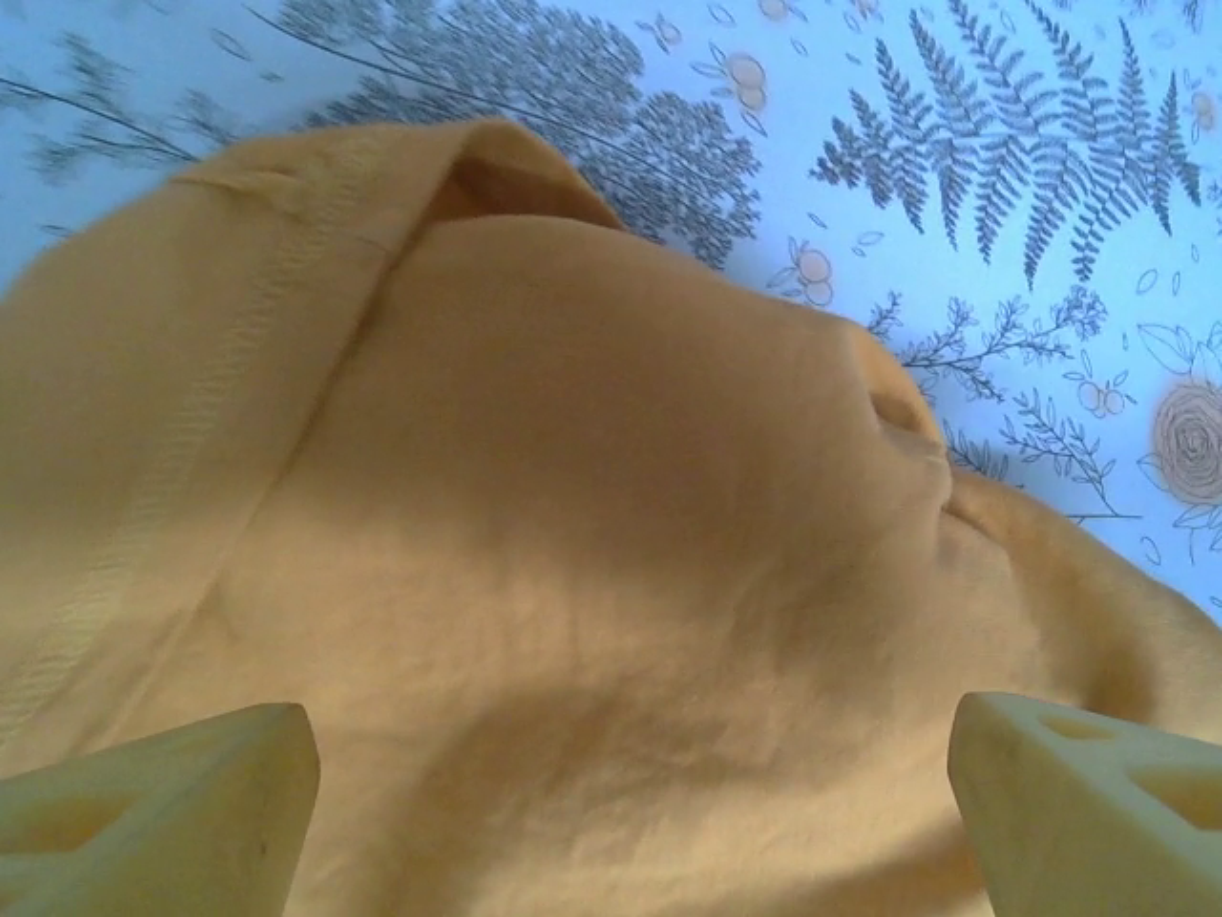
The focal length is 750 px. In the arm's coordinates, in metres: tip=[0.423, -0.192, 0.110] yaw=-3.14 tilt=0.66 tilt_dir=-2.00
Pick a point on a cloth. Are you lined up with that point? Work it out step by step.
Cloth: at (621, 574)
Where the gripper would land if lowered straight down: (559, 683)
Error right in the image ≈ 0.010 m
Error up in the image ≈ 0.020 m
Image right, in the arm's axes = (cos(yaw), sin(yaw)) = (cos(-3.14), sin(-3.14)) = (-1.000, -0.002)
Image up, in the arm's axes = (-sin(yaw), cos(yaw)) = (0.002, -1.000)
Move = error right · image right + error up · image up = 0.010 · (-1.000, -0.002) + 0.020 · (0.002, -1.000) = (-0.010, -0.020) m
Target = tip + move = (0.423, -0.192) + (-0.010, -0.020) = (0.413, -0.212) m
Length of the move = √((-0.010)² + (-0.020)²) = 0.022 m
Lined up (within 0.02 m)? 0.022 ≥ 0.02, so no
